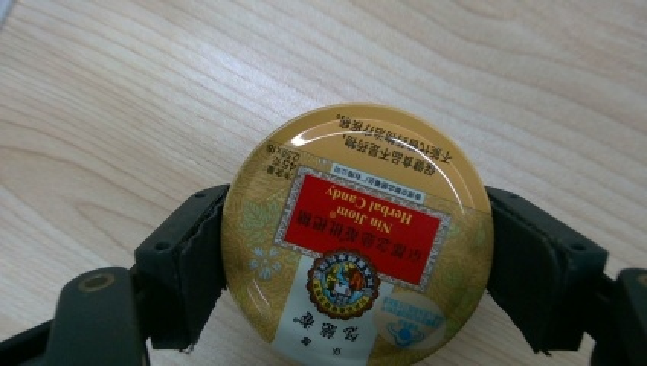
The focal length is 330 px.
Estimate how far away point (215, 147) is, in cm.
11.1
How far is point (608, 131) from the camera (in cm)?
11.2
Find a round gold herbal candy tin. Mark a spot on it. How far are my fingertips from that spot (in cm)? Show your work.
Where the fingertips would meet: pixel (349, 202), depth ≈ 11.2 cm
Round gold herbal candy tin: pixel (357, 240), depth ≈ 7.7 cm
Ahead = object depth - fingertip depth = 7.7 - 11.2 = -3.5 cm
Right of the fingertips ≈ -0.1 cm
Down from the fingertips ≈ 0.7 cm
Distance = √(ahead² + right² + down²) = √((-3.5)² + (-0.1)² + 0.7²) = 3.6 cm
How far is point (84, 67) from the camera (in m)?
0.11
